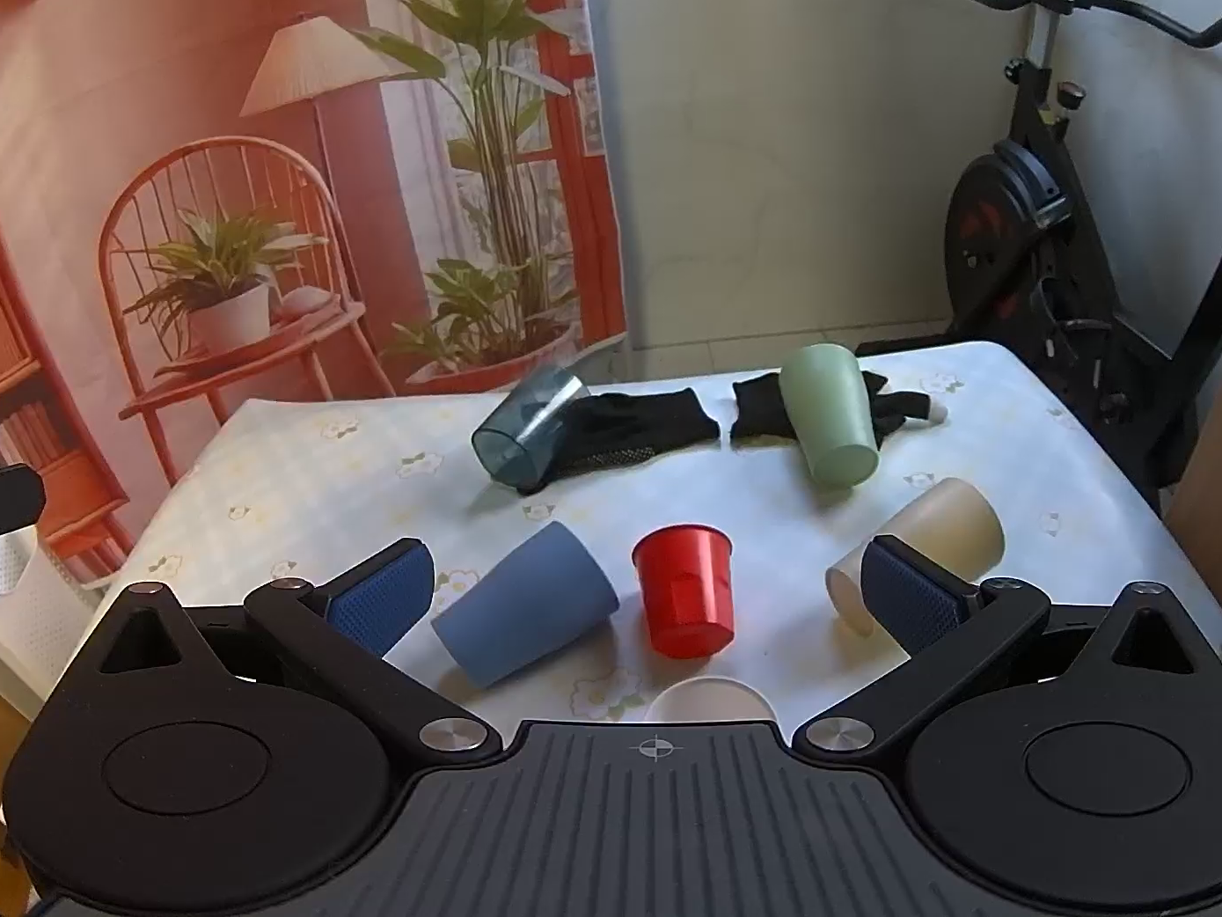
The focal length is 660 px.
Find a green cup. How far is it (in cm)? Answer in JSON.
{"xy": [834, 412], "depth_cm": 48.4}
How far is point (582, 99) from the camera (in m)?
1.07
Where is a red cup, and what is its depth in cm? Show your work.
Position in the image: (686, 593)
Edge pixels: (641, 594), (732, 590)
Span in the image = sqrt((732 - 641)**2 + (594 - 590)**2) = 91 px
True span ~ 5.4 cm
Depth = focal length * true span / span in the image = 660 * 5.4 / 91 = 39.2 cm
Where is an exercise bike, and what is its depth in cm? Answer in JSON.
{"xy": [1074, 231], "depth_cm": 92.8}
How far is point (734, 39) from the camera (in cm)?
123.9
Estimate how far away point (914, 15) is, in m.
1.21
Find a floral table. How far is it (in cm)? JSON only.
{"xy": [766, 653], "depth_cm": 37.8}
